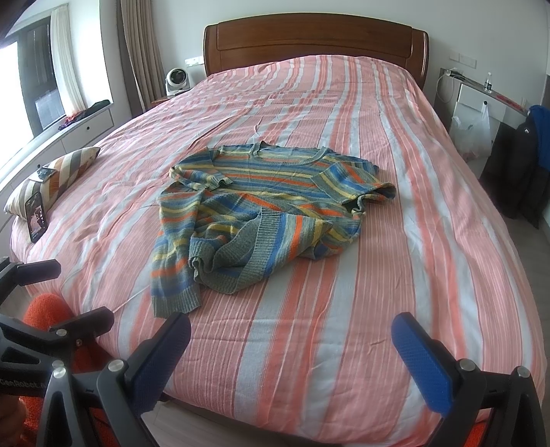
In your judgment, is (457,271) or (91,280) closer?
(457,271)

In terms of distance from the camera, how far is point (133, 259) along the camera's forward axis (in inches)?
12.69

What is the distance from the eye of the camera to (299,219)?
0.982 feet

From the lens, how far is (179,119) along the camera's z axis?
0.86 meters

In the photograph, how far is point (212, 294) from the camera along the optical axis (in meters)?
0.27

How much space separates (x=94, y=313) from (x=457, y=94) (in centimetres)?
184.3

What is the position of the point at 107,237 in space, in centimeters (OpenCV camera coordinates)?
(-31.7, 1.8, 36.6)

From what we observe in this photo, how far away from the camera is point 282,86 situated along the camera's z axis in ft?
4.00

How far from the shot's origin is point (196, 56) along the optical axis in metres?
1.78

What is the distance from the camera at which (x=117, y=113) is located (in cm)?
179.8

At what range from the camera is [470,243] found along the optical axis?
0.30 meters

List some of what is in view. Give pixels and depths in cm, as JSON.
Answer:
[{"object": "wooden headboard", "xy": [313, 44], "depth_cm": 137.6}]

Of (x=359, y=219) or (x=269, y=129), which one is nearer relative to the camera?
(x=359, y=219)

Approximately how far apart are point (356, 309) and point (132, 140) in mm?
907

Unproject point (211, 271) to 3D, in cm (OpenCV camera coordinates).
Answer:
(-7.6, 5.6, 27.2)

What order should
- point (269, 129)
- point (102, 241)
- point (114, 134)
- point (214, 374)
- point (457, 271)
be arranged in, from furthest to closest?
point (114, 134) → point (269, 129) → point (102, 241) → point (457, 271) → point (214, 374)

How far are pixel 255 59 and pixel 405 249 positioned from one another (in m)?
1.89

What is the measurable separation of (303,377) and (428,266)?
227 mm
